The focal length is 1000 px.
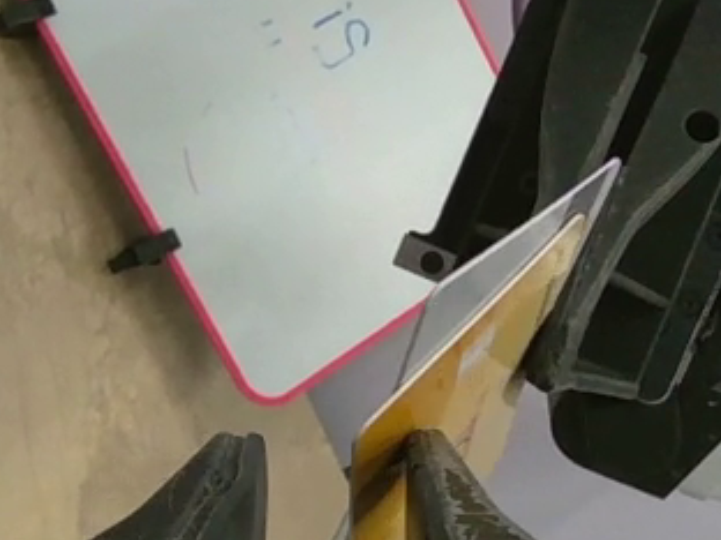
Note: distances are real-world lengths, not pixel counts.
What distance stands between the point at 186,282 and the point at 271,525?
18.5 centimetres

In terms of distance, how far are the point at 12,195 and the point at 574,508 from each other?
1.687 feet

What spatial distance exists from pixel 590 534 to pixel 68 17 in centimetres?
56.4

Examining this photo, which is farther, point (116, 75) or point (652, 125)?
point (116, 75)

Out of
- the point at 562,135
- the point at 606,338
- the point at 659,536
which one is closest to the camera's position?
the point at 562,135

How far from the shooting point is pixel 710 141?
21.6cm

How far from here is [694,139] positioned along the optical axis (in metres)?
0.223

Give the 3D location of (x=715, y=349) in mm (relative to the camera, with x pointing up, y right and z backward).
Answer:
(-27, 122, -337)

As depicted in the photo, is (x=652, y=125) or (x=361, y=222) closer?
(x=652, y=125)

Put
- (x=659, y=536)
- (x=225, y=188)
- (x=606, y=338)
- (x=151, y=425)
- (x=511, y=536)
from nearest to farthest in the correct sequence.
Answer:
1. (x=511, y=536)
2. (x=606, y=338)
3. (x=151, y=425)
4. (x=225, y=188)
5. (x=659, y=536)

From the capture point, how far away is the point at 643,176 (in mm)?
205

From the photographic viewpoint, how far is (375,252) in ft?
2.197

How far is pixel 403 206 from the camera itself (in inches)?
26.98

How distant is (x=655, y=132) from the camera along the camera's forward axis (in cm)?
21.4

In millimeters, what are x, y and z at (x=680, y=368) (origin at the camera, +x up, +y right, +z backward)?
(-24, 79, -243)

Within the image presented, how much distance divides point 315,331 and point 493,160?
39.1 cm

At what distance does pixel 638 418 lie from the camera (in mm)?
340

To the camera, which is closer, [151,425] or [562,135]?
[562,135]

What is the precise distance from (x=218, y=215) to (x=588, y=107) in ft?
1.385

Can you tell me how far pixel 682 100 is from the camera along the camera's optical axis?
220mm

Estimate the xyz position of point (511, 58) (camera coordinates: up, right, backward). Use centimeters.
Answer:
(5.4, 3.9, -25.4)

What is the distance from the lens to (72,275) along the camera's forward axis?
56.4cm

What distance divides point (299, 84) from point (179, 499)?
570mm
